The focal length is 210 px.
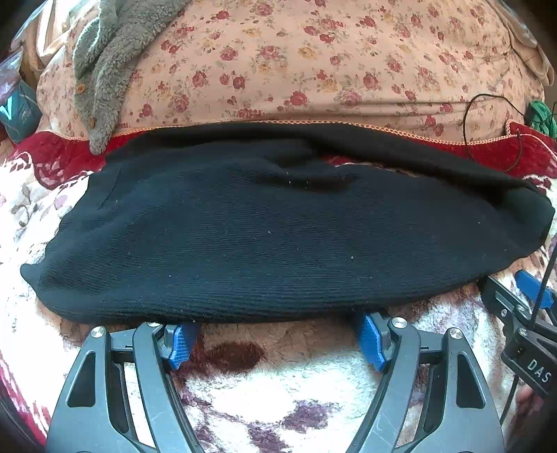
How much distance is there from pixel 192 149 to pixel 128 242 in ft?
0.448

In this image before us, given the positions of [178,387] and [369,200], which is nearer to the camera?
[178,387]

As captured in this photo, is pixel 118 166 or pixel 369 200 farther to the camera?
pixel 118 166

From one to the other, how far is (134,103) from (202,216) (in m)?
0.341

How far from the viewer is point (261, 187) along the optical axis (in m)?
0.151

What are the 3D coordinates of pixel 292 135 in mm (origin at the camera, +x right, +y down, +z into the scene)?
(17, -94, 202)

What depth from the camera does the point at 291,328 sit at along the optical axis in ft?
0.318

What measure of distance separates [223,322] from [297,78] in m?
0.312

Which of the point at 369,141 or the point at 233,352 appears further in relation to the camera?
the point at 369,141

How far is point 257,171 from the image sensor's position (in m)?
0.160

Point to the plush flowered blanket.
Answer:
[278, 389]

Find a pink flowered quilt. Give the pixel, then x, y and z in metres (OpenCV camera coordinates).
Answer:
[312,63], at (0.054, -0.241, 0.243)

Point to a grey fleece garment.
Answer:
(105,69)

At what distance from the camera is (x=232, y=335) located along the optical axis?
9.4cm

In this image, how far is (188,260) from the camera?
4.13 inches

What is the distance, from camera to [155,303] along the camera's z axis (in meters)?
0.079

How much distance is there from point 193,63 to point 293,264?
0.354 m

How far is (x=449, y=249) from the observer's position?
0.104m

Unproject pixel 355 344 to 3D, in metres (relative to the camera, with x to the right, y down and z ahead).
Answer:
(0.038, 0.057, 0.088)

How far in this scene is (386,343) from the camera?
6.6cm
